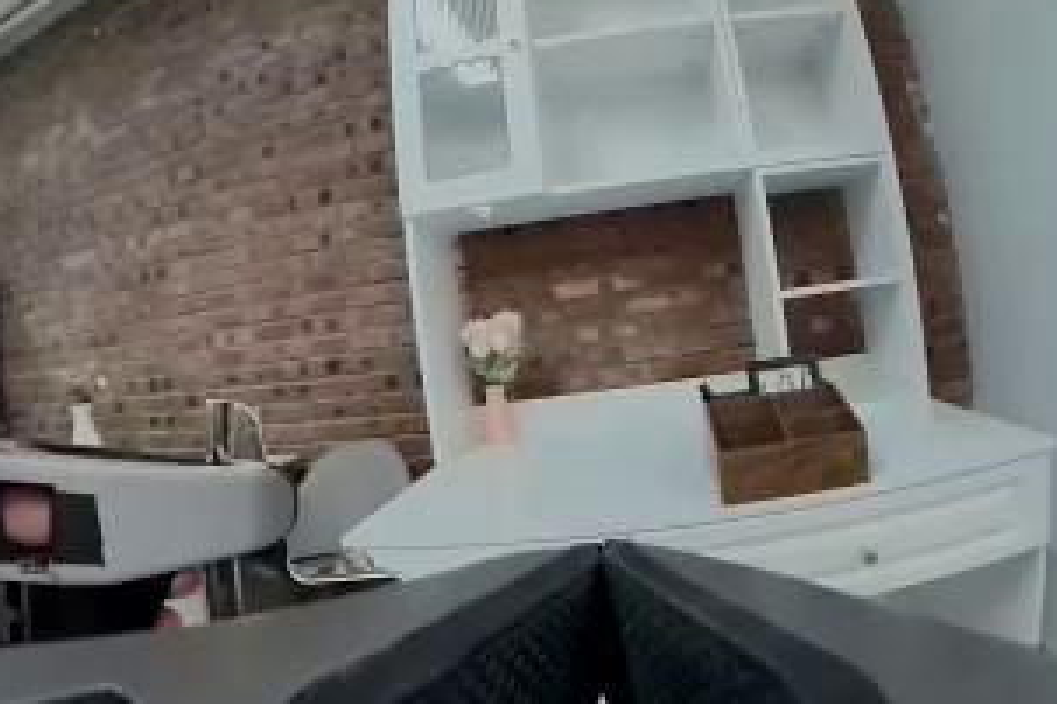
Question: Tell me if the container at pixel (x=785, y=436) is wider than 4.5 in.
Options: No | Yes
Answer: Yes

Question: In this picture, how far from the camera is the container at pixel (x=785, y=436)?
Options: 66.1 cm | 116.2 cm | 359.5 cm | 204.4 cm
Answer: 66.1 cm

